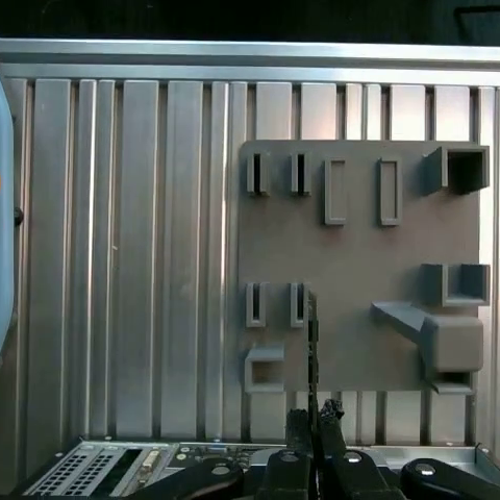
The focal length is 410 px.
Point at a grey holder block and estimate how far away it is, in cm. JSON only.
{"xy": [460, 280], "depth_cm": 35.3}
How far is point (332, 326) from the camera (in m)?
0.357
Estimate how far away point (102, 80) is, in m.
0.365
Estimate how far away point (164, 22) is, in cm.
113.5
